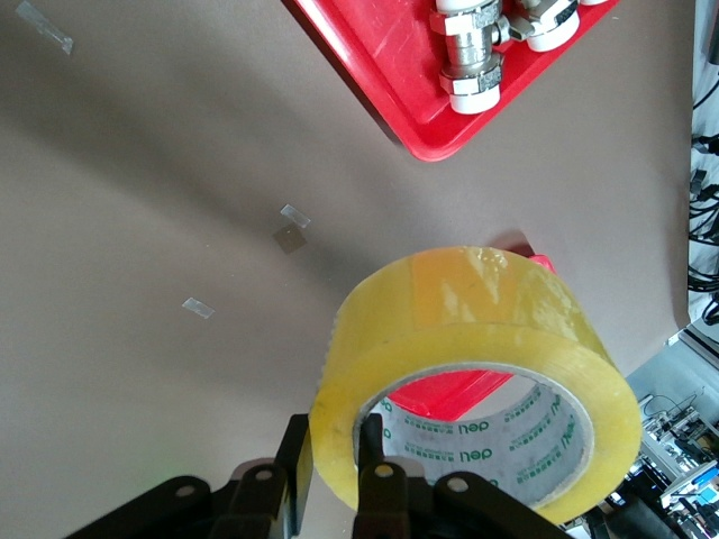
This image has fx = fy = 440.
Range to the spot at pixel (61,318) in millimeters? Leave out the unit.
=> 368
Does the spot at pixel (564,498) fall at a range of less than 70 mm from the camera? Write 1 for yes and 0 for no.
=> 0
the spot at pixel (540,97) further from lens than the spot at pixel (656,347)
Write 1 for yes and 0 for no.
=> 0
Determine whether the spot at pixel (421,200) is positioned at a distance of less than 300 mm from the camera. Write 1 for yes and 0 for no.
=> 0
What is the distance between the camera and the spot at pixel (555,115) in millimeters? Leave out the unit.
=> 452
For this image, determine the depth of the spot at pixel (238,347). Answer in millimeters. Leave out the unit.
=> 476
